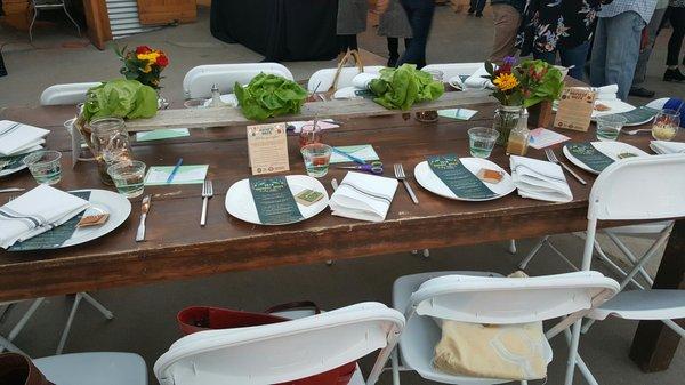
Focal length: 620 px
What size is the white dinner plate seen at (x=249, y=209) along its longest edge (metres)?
0.27
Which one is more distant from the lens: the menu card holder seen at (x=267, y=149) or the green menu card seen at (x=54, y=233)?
menu card holder
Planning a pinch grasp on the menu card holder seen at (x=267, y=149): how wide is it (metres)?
0.11
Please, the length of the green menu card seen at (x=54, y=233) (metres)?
0.23
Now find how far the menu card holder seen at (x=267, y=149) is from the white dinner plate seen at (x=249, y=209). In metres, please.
0.25
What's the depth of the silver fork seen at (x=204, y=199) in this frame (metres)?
1.66
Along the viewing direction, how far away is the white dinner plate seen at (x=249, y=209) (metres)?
1.60
